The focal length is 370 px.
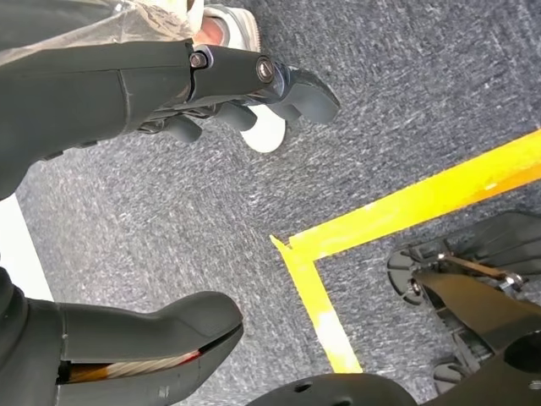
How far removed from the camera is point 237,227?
0.788 meters

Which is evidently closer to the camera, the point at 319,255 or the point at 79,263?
the point at 319,255

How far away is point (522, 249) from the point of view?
0.519 meters

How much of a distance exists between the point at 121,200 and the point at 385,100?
711 mm

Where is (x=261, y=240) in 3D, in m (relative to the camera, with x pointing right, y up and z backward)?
(-0.020, -0.079, -0.763)

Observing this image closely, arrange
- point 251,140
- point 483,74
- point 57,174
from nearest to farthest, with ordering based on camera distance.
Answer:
point 483,74, point 251,140, point 57,174

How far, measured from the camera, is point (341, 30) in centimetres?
61.9

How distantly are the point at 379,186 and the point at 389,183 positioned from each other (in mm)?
17

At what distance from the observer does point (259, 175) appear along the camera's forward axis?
29.17 inches

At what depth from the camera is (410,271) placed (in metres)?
0.596

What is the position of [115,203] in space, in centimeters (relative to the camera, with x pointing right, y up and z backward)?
(-43.1, -0.1, -97.7)

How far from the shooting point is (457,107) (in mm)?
555

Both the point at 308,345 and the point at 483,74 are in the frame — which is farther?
the point at 308,345

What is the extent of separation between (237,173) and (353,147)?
0.248 metres

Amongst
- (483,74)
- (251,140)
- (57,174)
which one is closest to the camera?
(483,74)

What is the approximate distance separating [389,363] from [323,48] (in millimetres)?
569

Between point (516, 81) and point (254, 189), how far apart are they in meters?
0.453

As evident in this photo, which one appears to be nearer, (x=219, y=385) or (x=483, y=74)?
(x=483, y=74)

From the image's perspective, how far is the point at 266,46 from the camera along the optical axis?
69.0cm

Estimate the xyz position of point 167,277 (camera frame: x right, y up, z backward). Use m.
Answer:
(-0.266, -0.191, -0.920)

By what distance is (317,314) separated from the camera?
2.381ft

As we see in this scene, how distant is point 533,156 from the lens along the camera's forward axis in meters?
0.519

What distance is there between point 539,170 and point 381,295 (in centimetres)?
29.9
